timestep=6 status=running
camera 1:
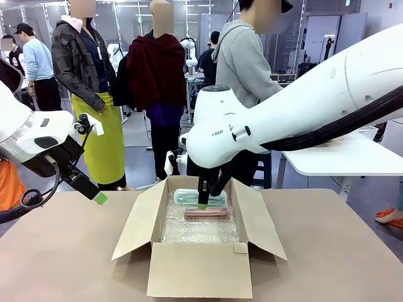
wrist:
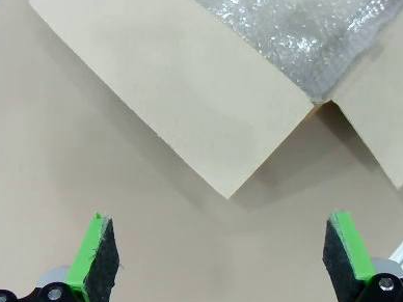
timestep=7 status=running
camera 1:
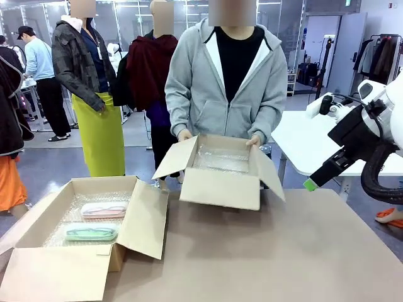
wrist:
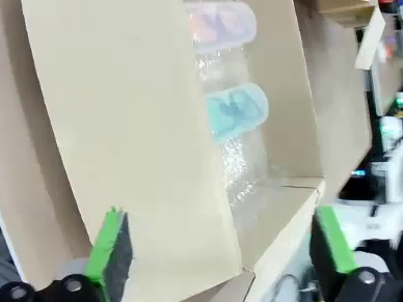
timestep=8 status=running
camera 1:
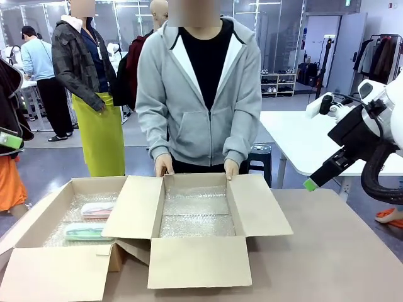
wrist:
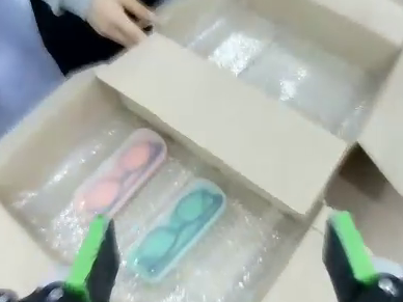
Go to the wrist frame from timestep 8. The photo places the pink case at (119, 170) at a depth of 57 cm.
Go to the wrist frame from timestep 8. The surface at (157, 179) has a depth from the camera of 56 cm.
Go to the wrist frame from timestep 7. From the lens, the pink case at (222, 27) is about 45 cm away.
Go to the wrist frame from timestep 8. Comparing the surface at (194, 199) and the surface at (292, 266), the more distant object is the surface at (194, 199).
